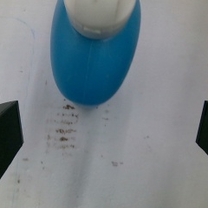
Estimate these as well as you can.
| sensor-to-surface at (72, 195) distance | 26.1 cm |
| distance between the surface at (55, 132) and the surface at (113, 177) | 10.4 cm |
| the surface at (55, 132) observed depth | 26.2 cm |
| direct distance the surface at (162, 114)–the surface at (22, 36) | 23.1 cm |
| the surface at (62, 111) z-depth | 26.4 cm |
| the surface at (72, 195) ↔ the surface at (62, 111) distance | 11.9 cm |
| depth of the surface at (113, 177) | 26.7 cm |
